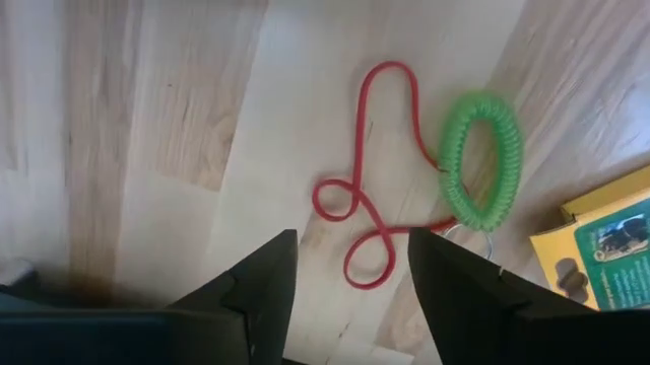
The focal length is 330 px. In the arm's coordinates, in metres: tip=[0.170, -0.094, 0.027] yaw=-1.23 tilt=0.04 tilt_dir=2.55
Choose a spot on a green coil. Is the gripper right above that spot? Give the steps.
Green coil: pixel (479, 105)
Where the gripper would land: (352, 192)
Gap right in the image ≈ 0.050 m
Gap up in the image ≈ 0.040 m
Image right, in the arm's axes = (cos(yaw), sin(yaw)) = (cos(-1.23), sin(-1.23)) = (0.334, -0.942)
Image up, in the arm's axes = (-sin(yaw), cos(yaw)) = (0.942, 0.334)
Move = gap right × image right + gap up × image up = 0.050 × (0.334, -0.942) + 0.040 × (0.942, 0.334) = (0.054, -0.034) m
Target = tip + move = (0.170, -0.094) + (0.054, -0.034) = (0.224, -0.128) m
Distance to move = √(0.054² + (-0.034)²) = 0.064 m
Lined up (within 0.02 m)? 0.064 ≥ 0.02, so no
